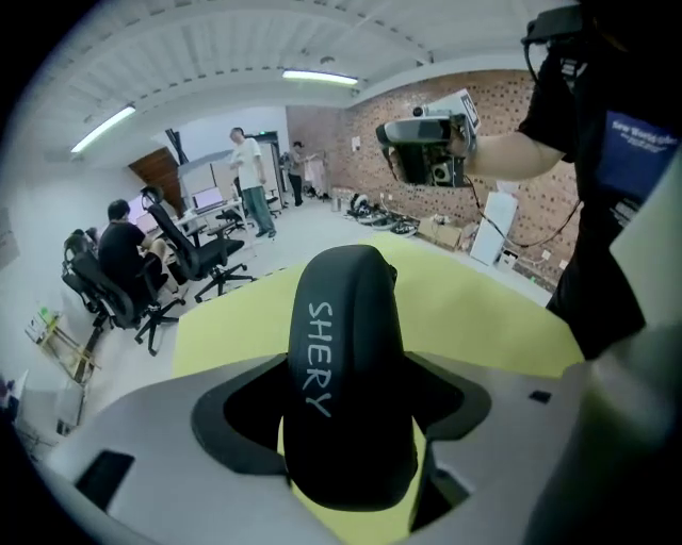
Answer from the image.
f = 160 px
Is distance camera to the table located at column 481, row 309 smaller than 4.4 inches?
No.
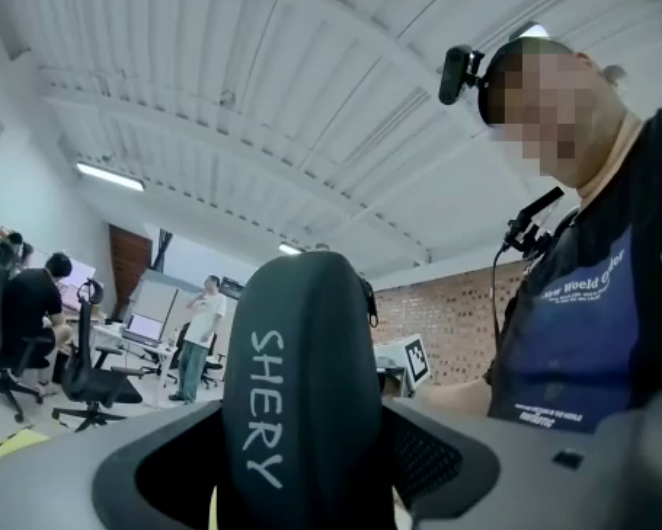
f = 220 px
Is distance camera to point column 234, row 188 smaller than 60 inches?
No.
